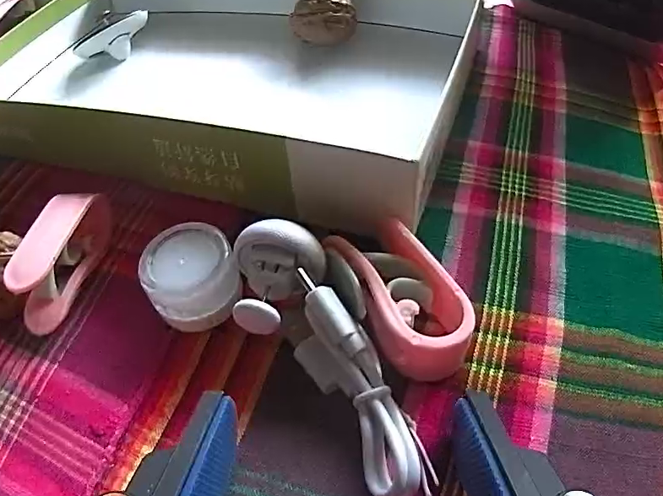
Consider two statements: the pink clip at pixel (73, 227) is to the right of the walnut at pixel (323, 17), and the pink clip is to the left of the walnut. Which statement holds, the second claim or the first claim?

the second claim

Suppose something hits the walnut on the side next to the pink clip. Does the walnut move right or left in the image?

right

Starting a slow upward pan at the bottom of the picture, which would a viewer see before the other: the pink clip or the walnut?

the pink clip

